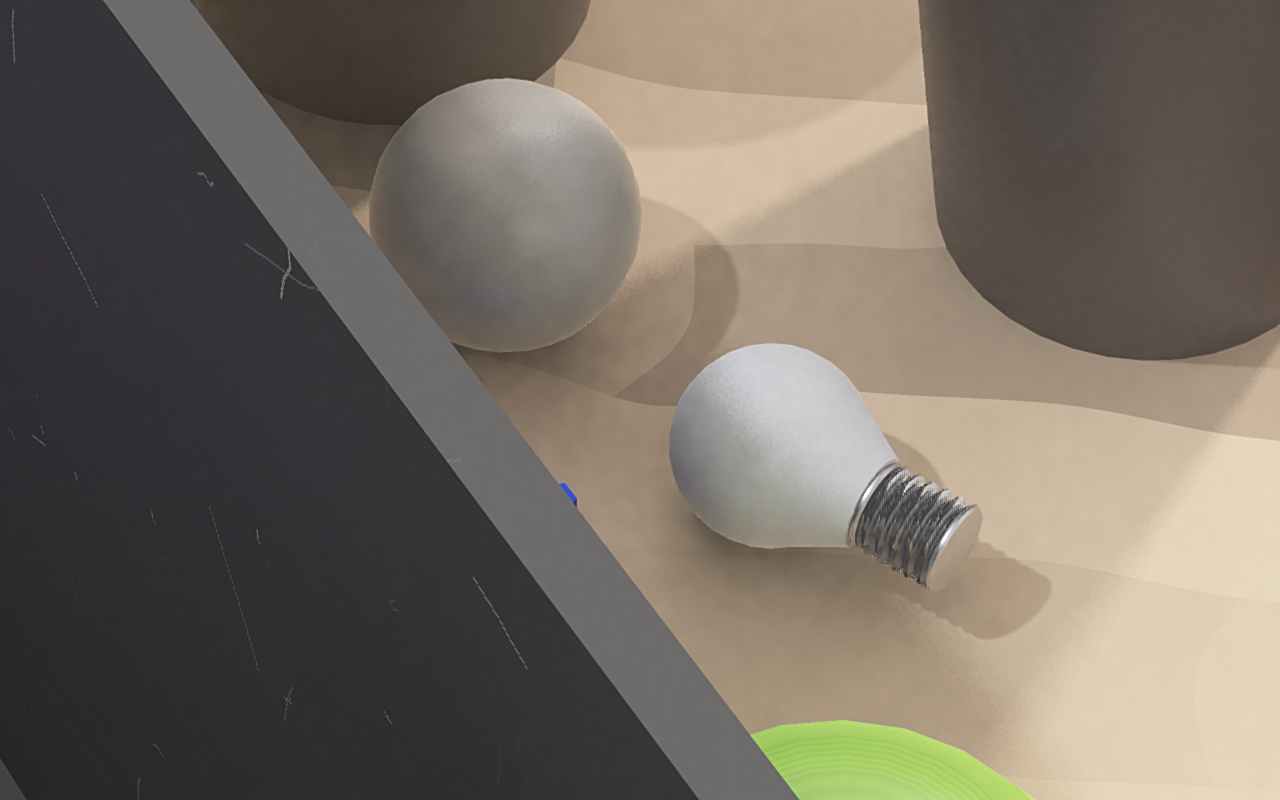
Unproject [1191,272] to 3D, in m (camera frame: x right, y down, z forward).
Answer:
(0.079, -0.018, 0.588)

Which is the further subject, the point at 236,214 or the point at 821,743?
the point at 821,743

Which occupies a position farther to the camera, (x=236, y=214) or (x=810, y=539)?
(x=810, y=539)

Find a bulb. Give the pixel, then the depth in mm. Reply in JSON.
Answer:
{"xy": [809, 467], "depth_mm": 566}

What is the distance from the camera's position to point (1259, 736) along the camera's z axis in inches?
22.33

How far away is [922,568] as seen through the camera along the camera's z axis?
56.5 centimetres

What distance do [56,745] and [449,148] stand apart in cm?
11.2

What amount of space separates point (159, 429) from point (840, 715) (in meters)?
0.19

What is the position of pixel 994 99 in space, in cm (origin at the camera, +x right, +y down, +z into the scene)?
(4.9, -4.2, 57.1)

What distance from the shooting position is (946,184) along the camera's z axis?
1.988 feet

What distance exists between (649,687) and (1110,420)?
0.30 meters

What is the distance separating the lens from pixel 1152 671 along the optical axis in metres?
0.57

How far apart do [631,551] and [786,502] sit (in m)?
0.03

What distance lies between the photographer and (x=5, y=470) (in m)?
0.47

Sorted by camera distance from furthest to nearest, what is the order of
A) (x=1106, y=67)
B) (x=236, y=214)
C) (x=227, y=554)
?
(x=1106, y=67), (x=227, y=554), (x=236, y=214)

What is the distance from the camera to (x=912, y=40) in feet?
2.12

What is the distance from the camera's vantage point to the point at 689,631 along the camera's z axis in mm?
577

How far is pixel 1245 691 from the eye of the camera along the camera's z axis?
572 mm
